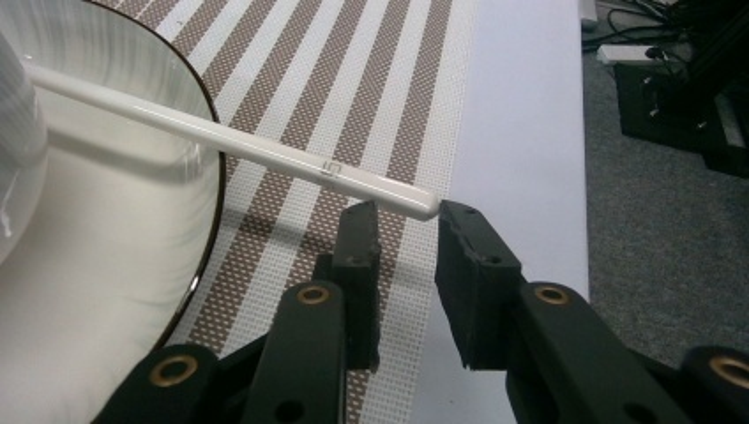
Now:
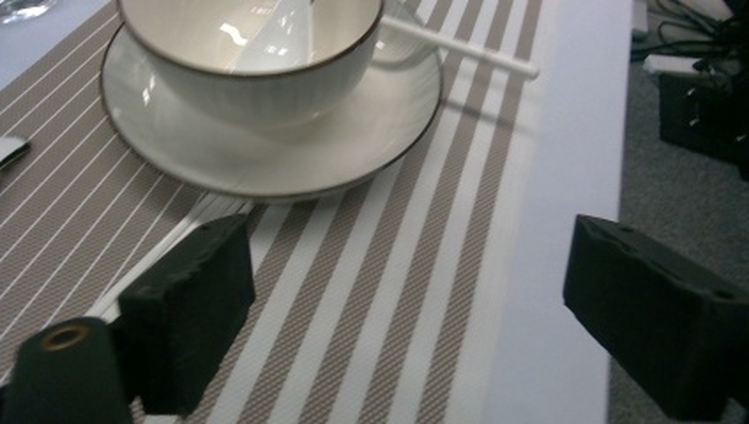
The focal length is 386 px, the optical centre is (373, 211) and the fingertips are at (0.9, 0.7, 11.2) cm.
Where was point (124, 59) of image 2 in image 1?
out of view
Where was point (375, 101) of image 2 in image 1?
[121, 248]
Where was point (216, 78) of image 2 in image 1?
out of view
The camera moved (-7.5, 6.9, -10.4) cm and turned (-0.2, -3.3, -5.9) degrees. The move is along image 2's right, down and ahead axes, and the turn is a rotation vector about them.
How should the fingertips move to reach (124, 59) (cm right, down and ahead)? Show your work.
In image 1: out of view, so can't triangulate
Depth by eye: about 20.5 cm
Right of the camera: about -13.4 cm
Down from the camera: about -8.2 cm
Offset = (right, down, depth) - fingertips = (-13.4, -8.2, 20.5) - (0.9, 0.7, 11.2) = (-14.3, -8.9, 9.3) cm
Would closing now pinch that exact spot? no
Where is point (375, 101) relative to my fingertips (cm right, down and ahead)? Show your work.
In image 1: (121, 248)
Lens distortion: small
Corrected for the turn = (121, 248) rotated by (0.2, 3.3, 5.9) degrees = (149, 221)
Parallax in x = 149 - 375 = -226 px
Pixels from centre = 149 - 373 = -224 px
Depth = (focal length * move right - pixels from centre * move ahead) / parallax = (386 * (-7.5) - (-224) * (-10.4)) / (-226) = (-2895 - 2329.6) / (-226) = -5224.6 / (-226) = 23.1 cm
Right of the camera = (x - centre x) * depth / focal length = (375 - 373) * 23.1 / 386 = 0.1 cm
Down from the camera = (y - centre y) * depth / focal length = (101 - 211) * 23.1 / 386 = -6.6 cm
Offset = (right, down, depth) - fingertips = (0.1, -6.6, 23.1) - (0.9, 0.7, 11.2) = (-0.8, -7.3, 11.9) cm
Would closing now pinch that exact spot? no
